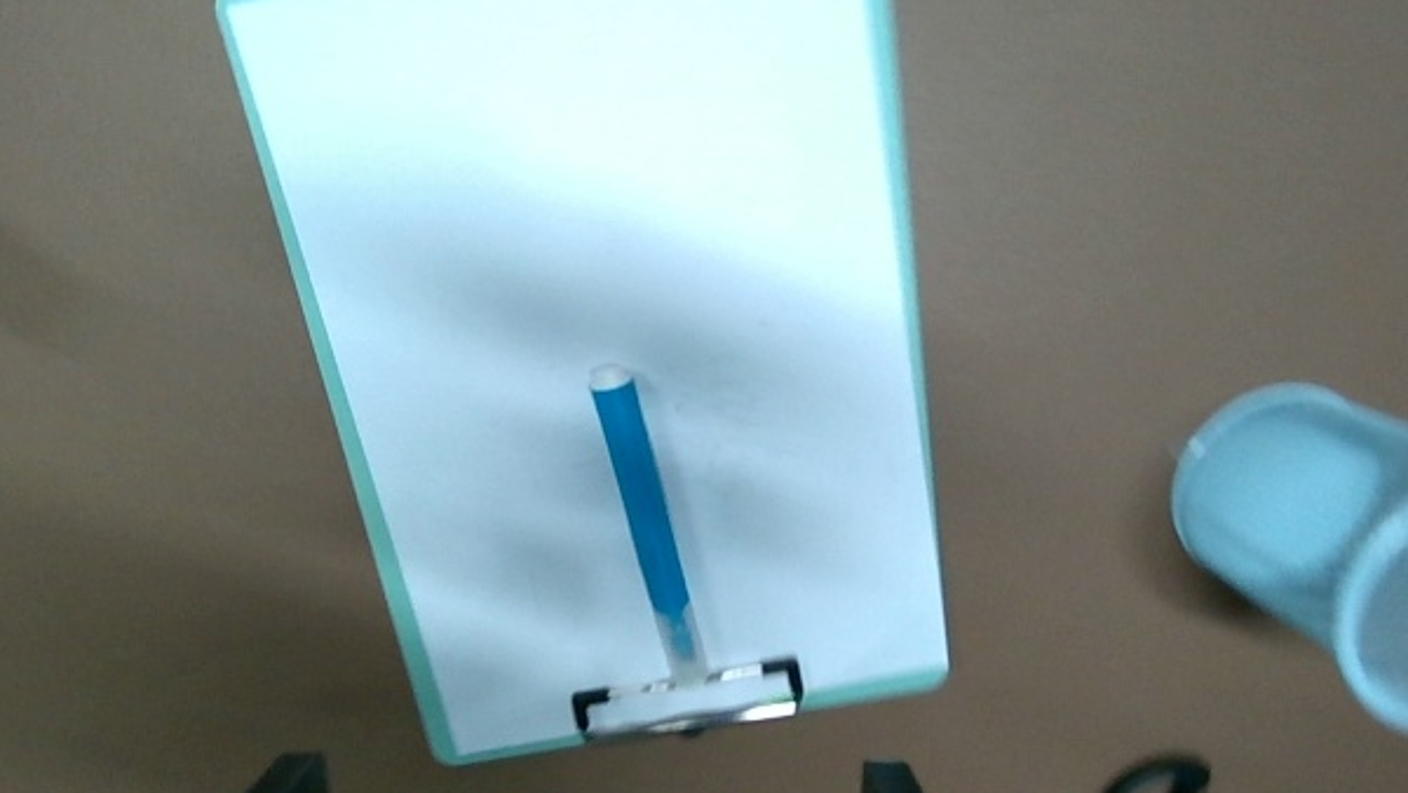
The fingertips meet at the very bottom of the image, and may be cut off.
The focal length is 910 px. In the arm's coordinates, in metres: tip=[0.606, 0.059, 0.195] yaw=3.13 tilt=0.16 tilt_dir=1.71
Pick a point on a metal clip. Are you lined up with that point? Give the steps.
Metal clip: pixel (691, 700)
Going straight down, the gripper lands at: (616, 476)
Offset right in the picture ~ 0.029 m
Offset up in the picture ~ -0.099 m
Picture right, in the arm's axes = (cos(yaw), sin(yaw)) = (cos(3.13), sin(3.13)) = (-1.000, 0.012)
Picture up, in the arm's axes = (-sin(yaw), cos(yaw)) = (-0.012, -1.000)
Move = offset right * picture right + offset up * picture up = 0.029 * (-1.000, 0.012) + (-0.099) * (-0.012, -1.000) = (-0.028, 0.099) m
New position = tip + move = (0.606, 0.059) + (-0.028, 0.099) = (0.578, 0.158) m
Length of the move = sqrt((-0.028)**2 + 0.099**2) = 0.103 m
Lined up (within 0.02 m)? 0.103 >= 0.02, so no
